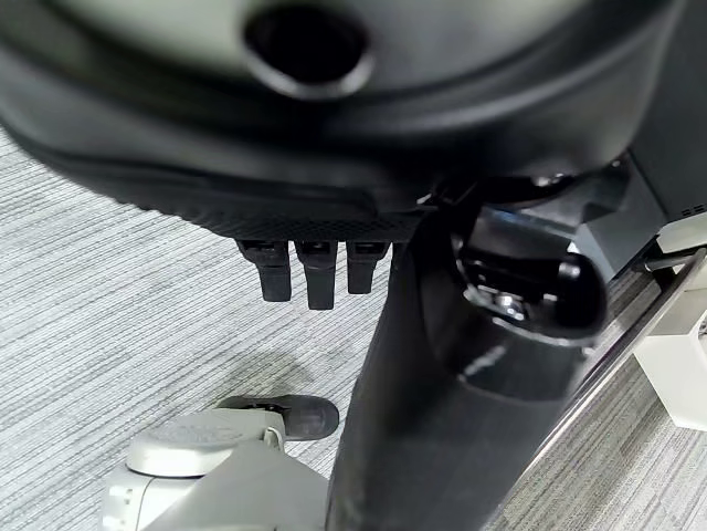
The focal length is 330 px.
- distance between the surface at (462, 468) and the surface at (518, 174) (mm): 58
- shallower of the surface at (462, 468) and the surface at (331, 270): surface at (462, 468)
- depth to the surface at (126, 407) (mm): 511
- the surface at (82, 23) z distance from camera (mm): 41
- nearer to lens (the surface at (34, 115) / the surface at (286, 292)): surface at (34, 115)
- the surface at (518, 174) z-depth (mm): 60
- est. distance the surface at (126, 407) to the surface at (331, 270) (mm): 541
